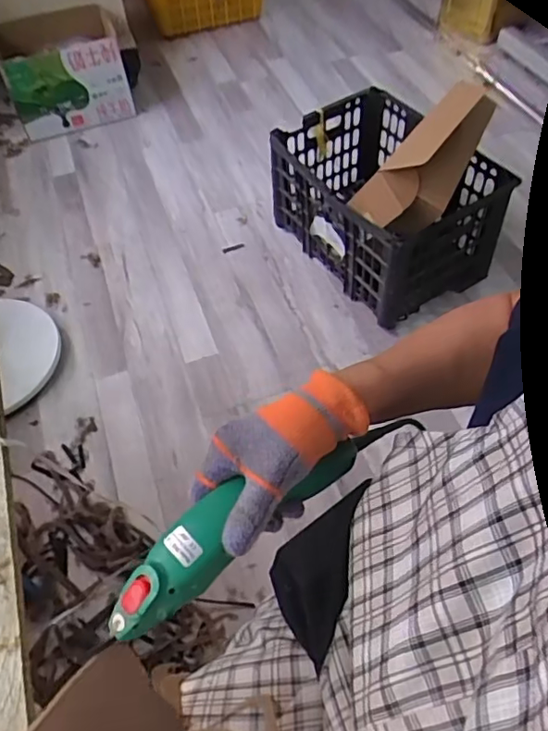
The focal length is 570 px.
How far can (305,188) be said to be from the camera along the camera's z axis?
140.4cm

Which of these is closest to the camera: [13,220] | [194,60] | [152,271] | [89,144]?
[152,271]

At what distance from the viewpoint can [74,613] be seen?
984 mm

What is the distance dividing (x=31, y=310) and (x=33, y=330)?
79 millimetres

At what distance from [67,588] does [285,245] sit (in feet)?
3.197

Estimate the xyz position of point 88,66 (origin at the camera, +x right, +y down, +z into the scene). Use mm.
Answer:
(-594, -959, 1841)

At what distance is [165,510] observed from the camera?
1.122 meters

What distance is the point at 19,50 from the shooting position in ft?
6.517

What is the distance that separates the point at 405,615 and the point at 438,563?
3.3 centimetres

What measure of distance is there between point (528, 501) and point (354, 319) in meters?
1.111

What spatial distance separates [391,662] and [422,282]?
110.9 cm

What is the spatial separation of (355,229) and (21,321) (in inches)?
33.12

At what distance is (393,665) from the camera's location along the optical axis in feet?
0.949

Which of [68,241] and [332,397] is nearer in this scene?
[332,397]

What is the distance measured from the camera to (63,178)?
5.962ft

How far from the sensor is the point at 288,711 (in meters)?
0.456

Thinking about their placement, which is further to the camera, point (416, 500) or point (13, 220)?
point (13, 220)

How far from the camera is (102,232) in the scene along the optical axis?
63.25 inches

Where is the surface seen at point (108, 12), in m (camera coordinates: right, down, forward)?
(-0.602, -1.287, 2.095)

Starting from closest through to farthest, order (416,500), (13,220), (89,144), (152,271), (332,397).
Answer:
(416,500)
(332,397)
(152,271)
(13,220)
(89,144)

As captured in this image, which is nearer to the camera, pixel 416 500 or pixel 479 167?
pixel 416 500

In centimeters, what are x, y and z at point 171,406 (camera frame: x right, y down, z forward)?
(-22.9, 9.2, 128.5)

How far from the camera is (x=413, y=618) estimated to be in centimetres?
29.2
